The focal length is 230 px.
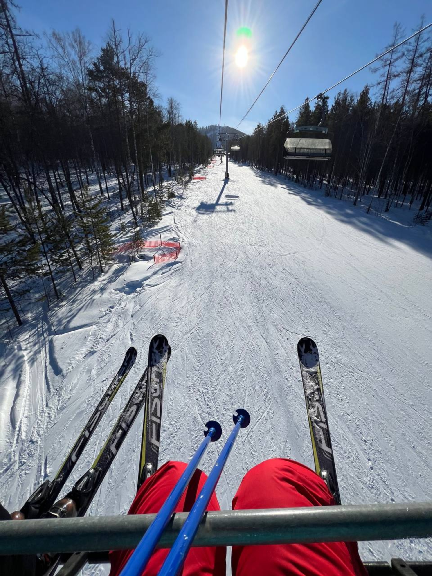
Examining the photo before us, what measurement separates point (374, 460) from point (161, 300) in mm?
5878

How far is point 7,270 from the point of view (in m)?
8.32

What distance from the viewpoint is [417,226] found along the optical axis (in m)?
14.4

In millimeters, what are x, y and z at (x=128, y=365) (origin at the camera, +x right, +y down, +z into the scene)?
(-1665, 1469, 4379)

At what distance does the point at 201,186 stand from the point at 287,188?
964cm

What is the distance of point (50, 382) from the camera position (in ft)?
16.3

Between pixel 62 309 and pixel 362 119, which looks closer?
pixel 62 309

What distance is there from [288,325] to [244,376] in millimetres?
1975

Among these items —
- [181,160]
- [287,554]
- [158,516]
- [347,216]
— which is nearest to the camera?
[158,516]

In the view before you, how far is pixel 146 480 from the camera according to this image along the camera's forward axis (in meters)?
1.54

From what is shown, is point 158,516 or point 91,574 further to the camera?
point 91,574

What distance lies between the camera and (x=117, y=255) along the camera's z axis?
477 inches

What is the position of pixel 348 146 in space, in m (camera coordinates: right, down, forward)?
(14.88, -15.94, 25.89)

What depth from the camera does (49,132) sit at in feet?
48.2

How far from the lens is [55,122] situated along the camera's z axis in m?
15.0

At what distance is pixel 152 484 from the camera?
1517mm

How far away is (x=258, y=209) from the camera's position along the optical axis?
53.7 feet

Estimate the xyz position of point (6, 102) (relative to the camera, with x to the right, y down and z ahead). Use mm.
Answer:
(-10445, -9268, 11484)

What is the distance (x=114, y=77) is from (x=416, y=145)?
24158 mm

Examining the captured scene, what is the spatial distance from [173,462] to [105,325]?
18.1 ft

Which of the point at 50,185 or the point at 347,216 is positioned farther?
the point at 347,216

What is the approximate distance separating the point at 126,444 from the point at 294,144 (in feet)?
74.9

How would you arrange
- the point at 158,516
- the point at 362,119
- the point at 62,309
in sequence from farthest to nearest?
the point at 362,119, the point at 62,309, the point at 158,516
